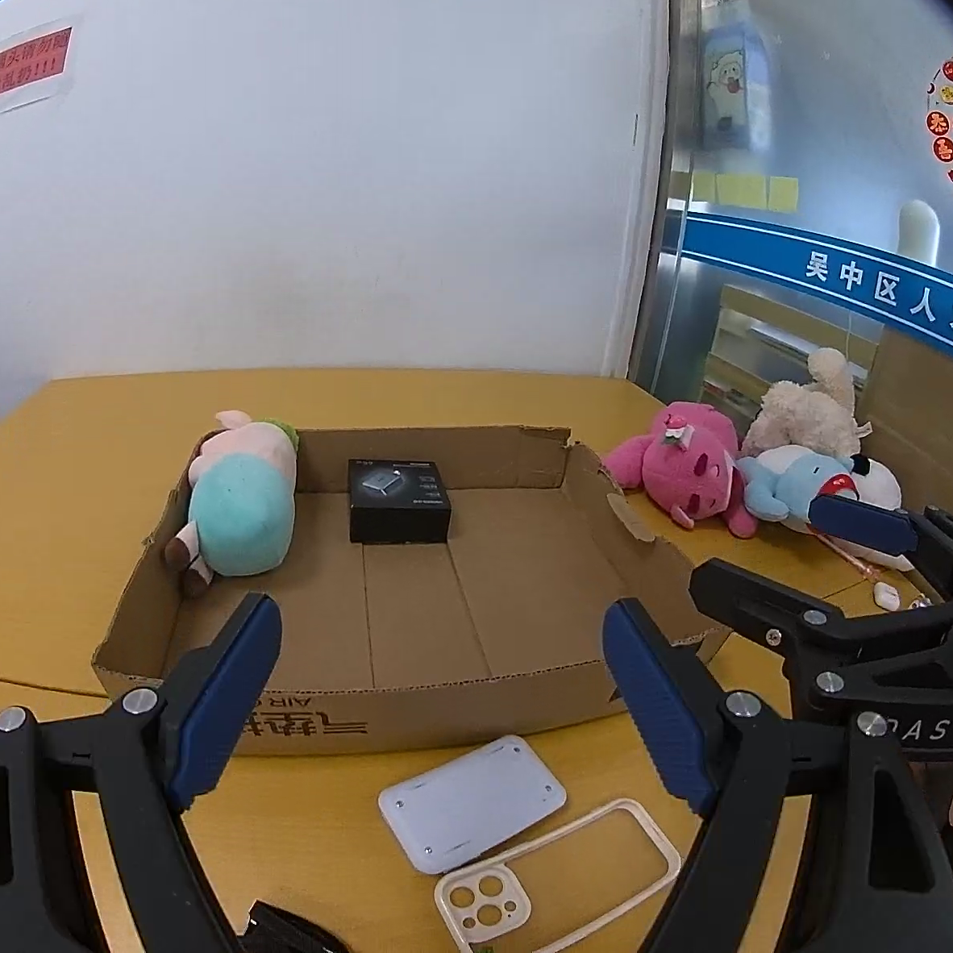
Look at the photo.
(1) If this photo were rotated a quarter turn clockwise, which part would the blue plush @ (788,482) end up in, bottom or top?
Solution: bottom
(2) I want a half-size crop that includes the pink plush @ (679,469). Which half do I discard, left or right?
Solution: left
